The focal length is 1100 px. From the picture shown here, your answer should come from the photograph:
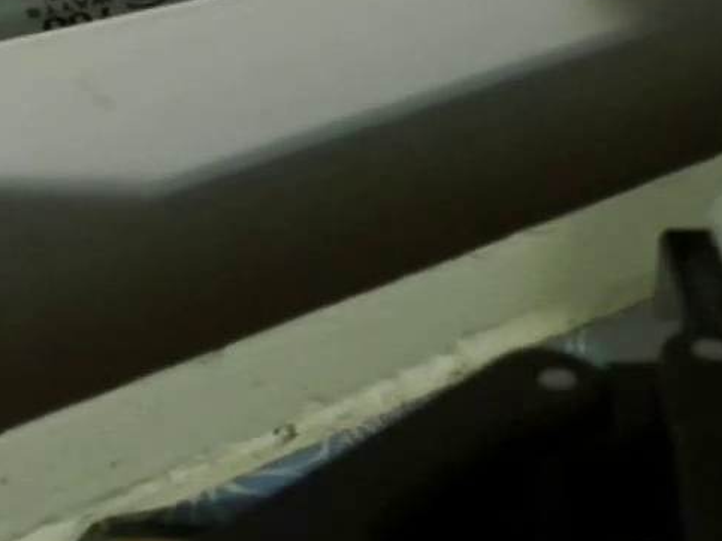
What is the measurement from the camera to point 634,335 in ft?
0.663

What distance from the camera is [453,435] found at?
111 mm

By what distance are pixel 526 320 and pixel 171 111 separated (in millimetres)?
103

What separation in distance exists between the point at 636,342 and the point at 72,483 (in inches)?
3.94

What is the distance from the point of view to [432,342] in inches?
7.54

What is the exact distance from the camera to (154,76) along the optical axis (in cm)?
24.4

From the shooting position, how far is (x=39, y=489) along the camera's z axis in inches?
7.12

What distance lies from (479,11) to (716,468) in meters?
0.185

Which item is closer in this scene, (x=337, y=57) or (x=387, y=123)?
(x=337, y=57)

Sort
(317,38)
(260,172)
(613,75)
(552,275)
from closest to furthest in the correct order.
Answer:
(552,275)
(317,38)
(260,172)
(613,75)

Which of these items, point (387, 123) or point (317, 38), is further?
point (387, 123)

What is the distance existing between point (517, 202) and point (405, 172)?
46 millimetres

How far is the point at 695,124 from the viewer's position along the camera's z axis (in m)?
0.329

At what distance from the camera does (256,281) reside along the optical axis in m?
0.306

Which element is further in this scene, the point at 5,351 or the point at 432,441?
the point at 5,351

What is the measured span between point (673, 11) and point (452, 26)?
0.069 m

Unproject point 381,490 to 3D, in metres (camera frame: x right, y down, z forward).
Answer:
(0.002, 0.020, 0.104)

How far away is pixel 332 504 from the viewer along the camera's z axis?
0.102 meters

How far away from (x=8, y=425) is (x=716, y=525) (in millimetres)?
254

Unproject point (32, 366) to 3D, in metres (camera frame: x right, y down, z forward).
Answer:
(-0.083, 0.024, 0.298)

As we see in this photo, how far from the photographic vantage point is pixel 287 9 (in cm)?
24.3

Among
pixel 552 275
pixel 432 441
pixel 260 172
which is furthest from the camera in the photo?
pixel 260 172

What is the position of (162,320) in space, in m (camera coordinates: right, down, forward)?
(-0.052, 0.013, 0.303)
